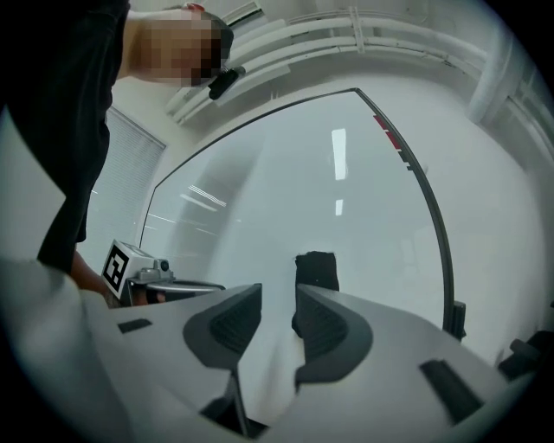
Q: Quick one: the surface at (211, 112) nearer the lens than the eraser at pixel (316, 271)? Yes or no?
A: No
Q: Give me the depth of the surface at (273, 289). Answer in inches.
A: 8.1 in
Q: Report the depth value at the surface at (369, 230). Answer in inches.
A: 6.8 in
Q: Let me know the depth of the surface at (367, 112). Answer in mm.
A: 227 mm
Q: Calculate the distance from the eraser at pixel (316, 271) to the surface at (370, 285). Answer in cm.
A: 8.3 cm
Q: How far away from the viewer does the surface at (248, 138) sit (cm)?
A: 36.4 cm
